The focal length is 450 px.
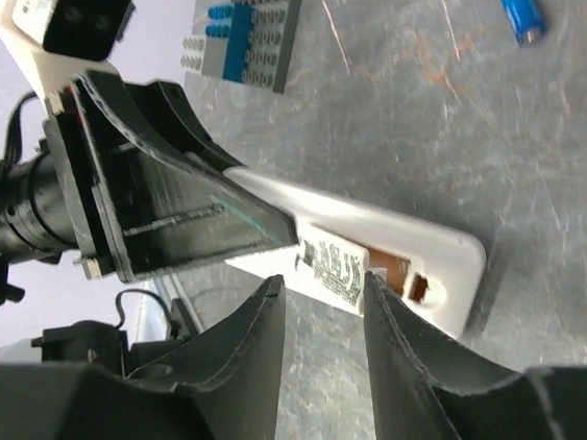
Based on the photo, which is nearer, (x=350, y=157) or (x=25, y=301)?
(x=350, y=157)

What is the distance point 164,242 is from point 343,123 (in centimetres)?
13.1

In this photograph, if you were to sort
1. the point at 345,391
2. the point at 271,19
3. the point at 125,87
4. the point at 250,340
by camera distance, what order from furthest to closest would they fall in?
the point at 271,19
the point at 345,391
the point at 125,87
the point at 250,340

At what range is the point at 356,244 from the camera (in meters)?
0.197

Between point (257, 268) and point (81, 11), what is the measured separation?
14.9 centimetres

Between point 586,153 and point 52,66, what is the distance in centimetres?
23.3

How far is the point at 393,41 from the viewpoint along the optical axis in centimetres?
24.3

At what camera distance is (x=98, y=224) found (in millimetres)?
223

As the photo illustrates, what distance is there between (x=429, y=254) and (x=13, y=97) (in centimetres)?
63.0

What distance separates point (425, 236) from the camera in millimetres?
184

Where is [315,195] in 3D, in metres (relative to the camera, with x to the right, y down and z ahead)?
(0.010, -0.011, 0.203)

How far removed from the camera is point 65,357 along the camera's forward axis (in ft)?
1.419

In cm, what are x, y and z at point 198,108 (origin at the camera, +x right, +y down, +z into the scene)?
(-11.3, -13.4, 55.9)

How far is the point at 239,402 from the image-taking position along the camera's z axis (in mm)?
72

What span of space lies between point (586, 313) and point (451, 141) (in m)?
0.093

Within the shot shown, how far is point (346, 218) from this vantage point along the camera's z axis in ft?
0.647

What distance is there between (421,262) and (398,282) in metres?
0.014

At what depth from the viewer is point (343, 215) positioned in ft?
0.649

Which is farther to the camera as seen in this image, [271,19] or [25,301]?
[25,301]

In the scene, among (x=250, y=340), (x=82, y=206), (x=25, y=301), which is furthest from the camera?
(x=25, y=301)

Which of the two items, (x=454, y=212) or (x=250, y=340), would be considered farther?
(x=454, y=212)

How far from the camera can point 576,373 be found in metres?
0.031

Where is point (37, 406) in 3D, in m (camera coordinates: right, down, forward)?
(-0.018, 0.013, 0.033)
